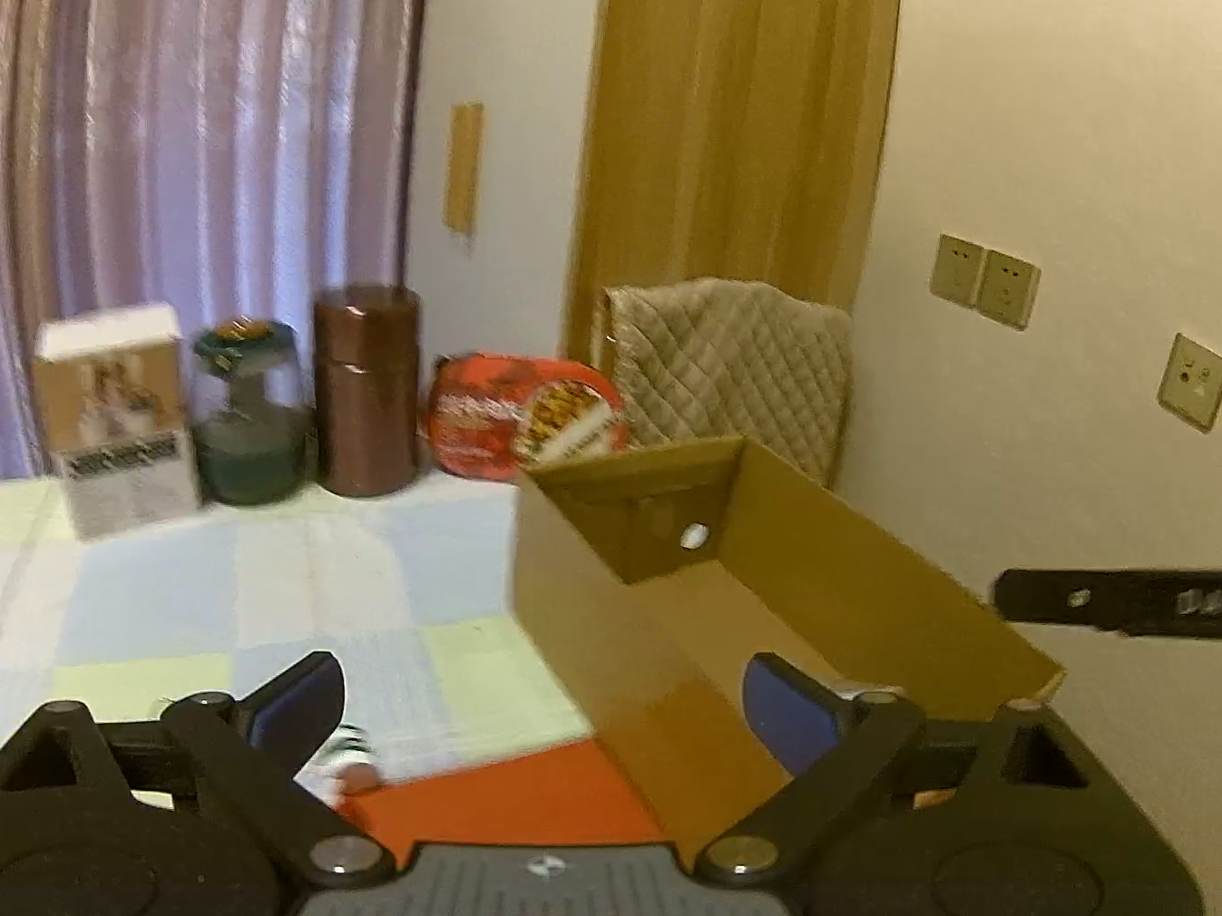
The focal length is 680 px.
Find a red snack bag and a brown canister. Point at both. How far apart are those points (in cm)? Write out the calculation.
Red snack bag: at (499, 416), depth ≈ 68.9 cm
Brown canister: at (368, 326), depth ≈ 58.6 cm
Offset across the image ≈ 13.3 cm
Depth offset = 68.9 - 58.6 = 10.3 cm
Total distance = √(offset across the image² + depth offset²) = √(13.3² + 10.3²) = 16.8 cm
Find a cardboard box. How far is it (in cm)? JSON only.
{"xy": [106, 371], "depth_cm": 48.0}
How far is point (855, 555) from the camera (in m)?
0.467
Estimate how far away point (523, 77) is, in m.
0.792
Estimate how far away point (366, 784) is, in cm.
37.0
